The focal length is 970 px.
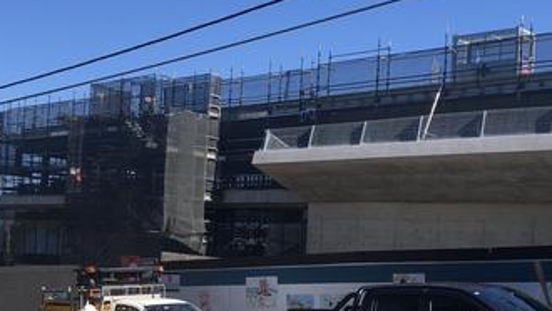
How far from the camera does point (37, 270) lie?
2886 centimetres

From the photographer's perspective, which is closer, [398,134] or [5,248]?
[398,134]

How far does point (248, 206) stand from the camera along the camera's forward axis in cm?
4906

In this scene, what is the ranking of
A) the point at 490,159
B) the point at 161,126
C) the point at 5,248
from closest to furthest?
the point at 490,159, the point at 161,126, the point at 5,248

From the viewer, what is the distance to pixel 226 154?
5123 centimetres

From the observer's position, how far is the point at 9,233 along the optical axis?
60.7 meters

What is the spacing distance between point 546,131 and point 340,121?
17334 mm

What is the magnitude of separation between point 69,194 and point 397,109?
20055 millimetres

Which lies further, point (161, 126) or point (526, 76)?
point (161, 126)

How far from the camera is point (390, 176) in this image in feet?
104

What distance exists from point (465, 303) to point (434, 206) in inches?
804

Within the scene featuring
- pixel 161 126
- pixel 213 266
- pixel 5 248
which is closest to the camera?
pixel 213 266

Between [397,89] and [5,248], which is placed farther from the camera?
[5,248]

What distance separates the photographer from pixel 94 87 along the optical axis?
178ft

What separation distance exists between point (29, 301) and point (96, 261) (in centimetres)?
2006

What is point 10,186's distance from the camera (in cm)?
6394

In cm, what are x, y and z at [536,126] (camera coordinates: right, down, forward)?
(734, -83, 2841)

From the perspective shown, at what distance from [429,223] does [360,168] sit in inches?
123

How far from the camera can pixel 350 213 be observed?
3469cm

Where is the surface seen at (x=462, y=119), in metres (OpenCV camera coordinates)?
(5.58, -1.08, 29.89)

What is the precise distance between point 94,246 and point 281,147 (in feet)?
61.7

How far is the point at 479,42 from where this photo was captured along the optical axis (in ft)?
128

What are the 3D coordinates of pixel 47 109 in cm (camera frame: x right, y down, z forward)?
(-1468, -297, 6114)
